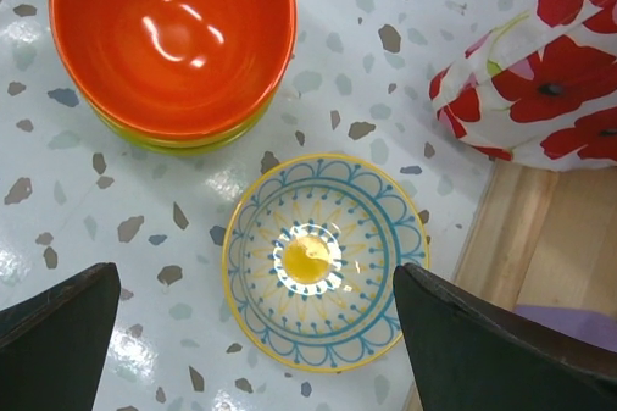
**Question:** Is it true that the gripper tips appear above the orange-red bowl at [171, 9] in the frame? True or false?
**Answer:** False.

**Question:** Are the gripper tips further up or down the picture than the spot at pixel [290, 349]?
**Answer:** In the picture, the gripper tips appear further up.

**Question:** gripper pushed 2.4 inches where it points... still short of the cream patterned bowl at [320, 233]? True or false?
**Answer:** true

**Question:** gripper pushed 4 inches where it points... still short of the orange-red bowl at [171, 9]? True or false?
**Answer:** true

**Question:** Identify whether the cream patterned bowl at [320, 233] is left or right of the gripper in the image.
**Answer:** Hmm, right.

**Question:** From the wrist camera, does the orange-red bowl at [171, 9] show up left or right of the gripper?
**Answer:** Hmm, left.

